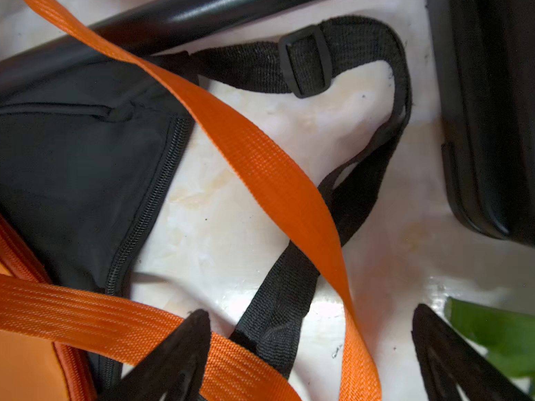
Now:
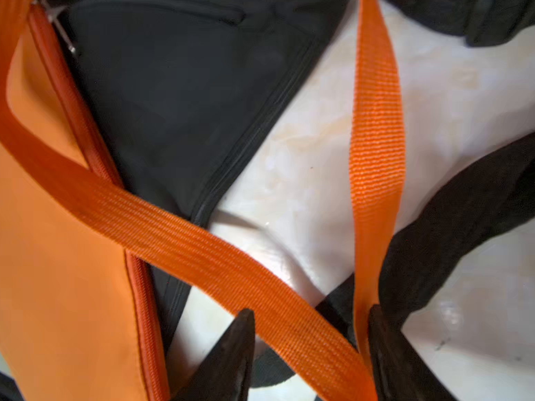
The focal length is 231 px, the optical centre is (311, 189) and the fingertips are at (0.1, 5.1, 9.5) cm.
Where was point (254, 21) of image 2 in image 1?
[119, 113]
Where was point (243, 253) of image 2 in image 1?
[146, 307]
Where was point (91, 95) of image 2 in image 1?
out of view
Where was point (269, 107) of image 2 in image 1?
[159, 175]
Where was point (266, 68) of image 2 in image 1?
[149, 143]
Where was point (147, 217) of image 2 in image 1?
[55, 300]
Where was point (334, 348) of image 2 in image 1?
[242, 366]
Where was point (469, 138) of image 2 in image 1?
[318, 171]
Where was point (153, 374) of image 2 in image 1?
out of view
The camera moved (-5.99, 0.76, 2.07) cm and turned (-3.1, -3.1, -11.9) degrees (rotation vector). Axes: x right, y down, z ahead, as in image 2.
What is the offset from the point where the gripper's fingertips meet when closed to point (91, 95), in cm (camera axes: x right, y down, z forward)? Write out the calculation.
In image 1: out of view, so can't triangulate
Depth ≈ 14.8 cm
Right of the camera ≈ -14.1 cm
Down from the camera ≈ -5.6 cm
Offset = (right, down, depth) − fingertips = (-14.1, -5.6, 14.8) − (0.1, 5.1, 9.5) = (-14.2, -10.7, 5.3) cm
Between the fingers? no
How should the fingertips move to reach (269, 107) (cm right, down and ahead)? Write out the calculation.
In image 1: (159, 175)
Lens distortion: small
Without the rotation = (159, 175) rotated by (3.1, 3.1, 11.9) degrees = (182, 134)
Shift in x = 182 − 269 = -87 px
Pixels from centre = 182 − 311 = -129 px
Depth = (focal length × move right − pixels from centre × move ahead) / shift = (231 × (-5.99) − (-129) × 2.07) / (-87) = (-1383.69 − (-267.03)) / (-87) = -1116.66 / (-87) = 12.8 cm
Right of the camera ≈ -2.3 cm
Down from the camera ≈ -4.2 cm
Offset = (right, down, depth) − fingertips = (-2.3, -4.2, 12.8) − (0.1, 5.1, 9.5) = (-2.4, -9.3, 3.3) cm
Between the fingers? no
